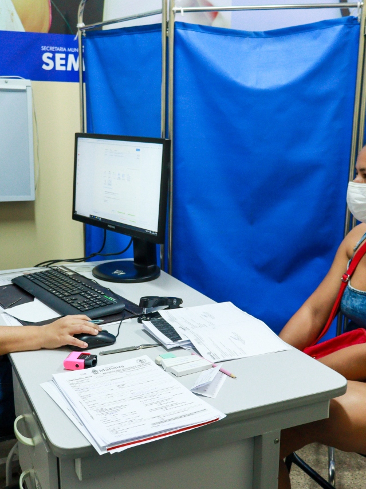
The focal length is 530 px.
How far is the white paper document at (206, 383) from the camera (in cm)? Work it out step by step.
Edge pixels: (219, 365), (199, 394)
Physical size ≈ 7.5 cm
Apparent size = √((219 − 199)² + (394 − 365)²) = 35 px
Depth = focal length × physical size / apparent size = 530 × 7.5 / 35 = 113.6 cm
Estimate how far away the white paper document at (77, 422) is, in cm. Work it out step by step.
Edge pixels: (45, 382), (106, 452)
Physical size ≈ 18.1 cm
Apparent size = √((106 − 45)² + (452 − 382)²) = 93 px
Depth = focal length × physical size / apparent size = 530 × 18.1 / 93 = 103.2 cm
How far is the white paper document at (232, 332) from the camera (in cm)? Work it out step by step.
Edge pixels: (160, 312), (288, 348)
Physical size ≈ 34.9 cm
Apparent size = √((288 − 160)² + (348 − 312)²) = 133 px
Depth = focal length × physical size / apparent size = 530 × 34.9 / 133 = 139.1 cm
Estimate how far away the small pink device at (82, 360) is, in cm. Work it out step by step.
Edge pixels: (63, 361), (96, 361)
Physical size ≈ 7.7 cm
Apparent size = 96 − 63 = 33 px
Depth = focal length × physical size / apparent size = 530 × 7.7 / 33 = 123.7 cm
